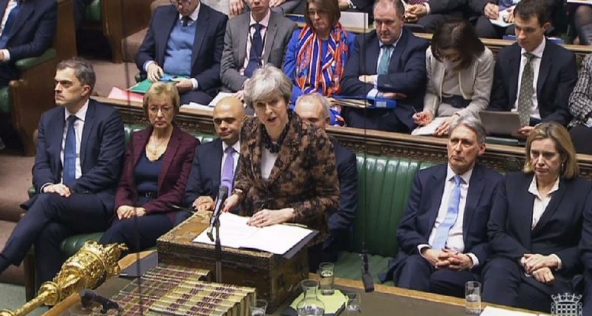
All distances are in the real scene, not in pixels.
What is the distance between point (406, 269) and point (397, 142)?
2.29 feet

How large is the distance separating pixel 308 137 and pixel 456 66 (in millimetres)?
1450

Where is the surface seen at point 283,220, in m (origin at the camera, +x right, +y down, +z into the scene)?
(-0.04, 0.23, 3.97)

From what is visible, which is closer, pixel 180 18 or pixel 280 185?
pixel 280 185

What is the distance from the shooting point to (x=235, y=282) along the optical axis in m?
3.71

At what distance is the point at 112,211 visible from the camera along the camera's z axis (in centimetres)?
518

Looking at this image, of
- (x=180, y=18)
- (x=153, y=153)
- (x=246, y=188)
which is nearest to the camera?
(x=246, y=188)

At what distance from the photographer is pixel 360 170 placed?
193 inches

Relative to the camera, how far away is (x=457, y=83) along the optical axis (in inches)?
211

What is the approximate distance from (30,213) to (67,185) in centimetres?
25

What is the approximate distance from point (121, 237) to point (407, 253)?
52.3 inches

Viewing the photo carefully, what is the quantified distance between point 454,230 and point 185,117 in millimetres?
1553

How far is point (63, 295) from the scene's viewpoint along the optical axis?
150 inches

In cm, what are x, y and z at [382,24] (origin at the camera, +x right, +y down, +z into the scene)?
(43, -66, 540)

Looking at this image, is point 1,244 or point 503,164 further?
point 1,244

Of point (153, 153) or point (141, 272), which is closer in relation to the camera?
point (141, 272)

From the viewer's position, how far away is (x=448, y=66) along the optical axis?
17.5 ft

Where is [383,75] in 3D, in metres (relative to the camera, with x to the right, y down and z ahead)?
(0.44, -0.41, 5.46)

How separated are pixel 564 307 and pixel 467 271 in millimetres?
549

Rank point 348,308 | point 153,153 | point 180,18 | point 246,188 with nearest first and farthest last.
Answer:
point 348,308, point 246,188, point 153,153, point 180,18

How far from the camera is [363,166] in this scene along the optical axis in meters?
4.93

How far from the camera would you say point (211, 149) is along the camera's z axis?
497 cm

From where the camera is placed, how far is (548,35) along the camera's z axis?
6444mm
